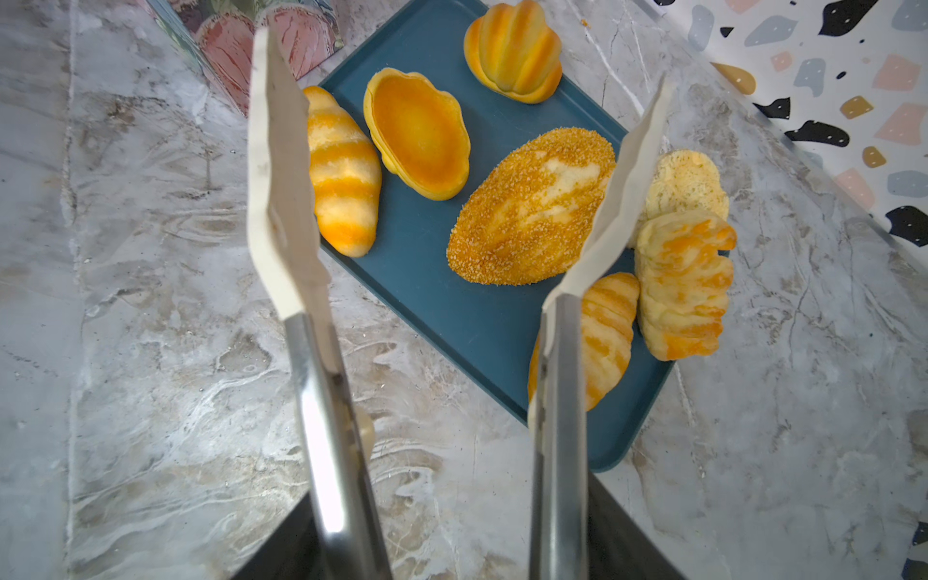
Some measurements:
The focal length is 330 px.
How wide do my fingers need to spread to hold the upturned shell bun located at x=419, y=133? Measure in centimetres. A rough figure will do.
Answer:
approx. 7 cm
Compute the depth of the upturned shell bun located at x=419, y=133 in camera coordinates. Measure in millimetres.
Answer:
approx. 240 mm
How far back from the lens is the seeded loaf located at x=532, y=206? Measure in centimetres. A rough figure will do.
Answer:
approx. 23 cm
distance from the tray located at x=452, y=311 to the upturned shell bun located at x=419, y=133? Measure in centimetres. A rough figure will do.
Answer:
approx. 13 cm
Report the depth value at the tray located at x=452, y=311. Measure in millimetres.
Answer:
approx. 272 mm
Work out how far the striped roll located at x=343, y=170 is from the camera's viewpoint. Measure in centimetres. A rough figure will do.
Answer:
approx. 24 cm
